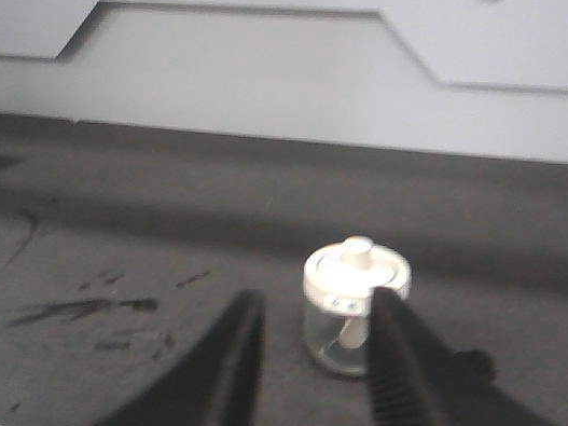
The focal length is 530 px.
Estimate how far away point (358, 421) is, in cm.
38.2
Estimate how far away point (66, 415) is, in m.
0.38
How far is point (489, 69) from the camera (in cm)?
85.4
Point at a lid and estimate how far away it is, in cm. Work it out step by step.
Pixel: (343, 272)
Edges: (304, 276), (410, 276)
Span in the image = 410 − 304 = 106 px
Physical span ≈ 8.1 cm
Distance from the camera = focal length × physical span ÷ span in the image = 530 × 8.1 ÷ 106 = 40.5 cm
